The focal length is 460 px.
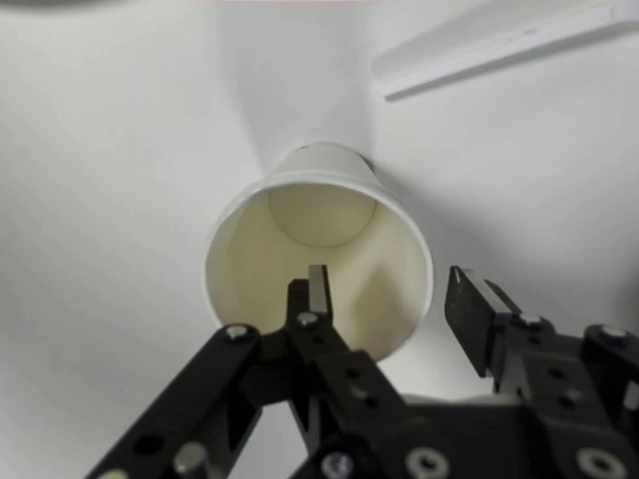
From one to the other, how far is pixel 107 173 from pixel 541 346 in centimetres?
21.4

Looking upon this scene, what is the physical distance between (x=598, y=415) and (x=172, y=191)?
0.684 feet

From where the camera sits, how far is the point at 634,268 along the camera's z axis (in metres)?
0.250

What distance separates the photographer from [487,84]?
212 mm

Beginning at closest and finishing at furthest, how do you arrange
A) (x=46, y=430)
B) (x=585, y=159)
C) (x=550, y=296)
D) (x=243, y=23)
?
(x=243, y=23) → (x=585, y=159) → (x=550, y=296) → (x=46, y=430)

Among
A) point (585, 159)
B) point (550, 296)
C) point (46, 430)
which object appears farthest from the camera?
point (46, 430)

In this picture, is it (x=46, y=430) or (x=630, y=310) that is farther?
(x=46, y=430)

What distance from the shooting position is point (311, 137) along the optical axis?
22.4 centimetres

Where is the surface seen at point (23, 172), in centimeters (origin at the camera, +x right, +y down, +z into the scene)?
(-15.8, -3.6, 23.6)

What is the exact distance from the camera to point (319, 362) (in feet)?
0.324

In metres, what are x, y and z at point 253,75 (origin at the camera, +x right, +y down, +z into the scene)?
(-0.031, -0.077, 0.212)

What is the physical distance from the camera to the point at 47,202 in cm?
24.3

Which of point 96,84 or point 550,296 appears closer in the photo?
point 96,84

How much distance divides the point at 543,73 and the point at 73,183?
23.8cm

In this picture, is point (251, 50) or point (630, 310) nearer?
point (251, 50)

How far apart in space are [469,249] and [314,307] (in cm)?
14.2

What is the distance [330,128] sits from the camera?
22.2 centimetres

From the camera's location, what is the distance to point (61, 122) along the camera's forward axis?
224 mm

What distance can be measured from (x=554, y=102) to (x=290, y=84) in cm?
12.2

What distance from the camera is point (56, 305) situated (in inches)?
10.72

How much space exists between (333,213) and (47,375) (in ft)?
0.731

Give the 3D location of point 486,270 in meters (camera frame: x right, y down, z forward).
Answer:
(0.091, 0.017, 0.253)

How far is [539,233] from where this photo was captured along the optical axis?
24.3cm
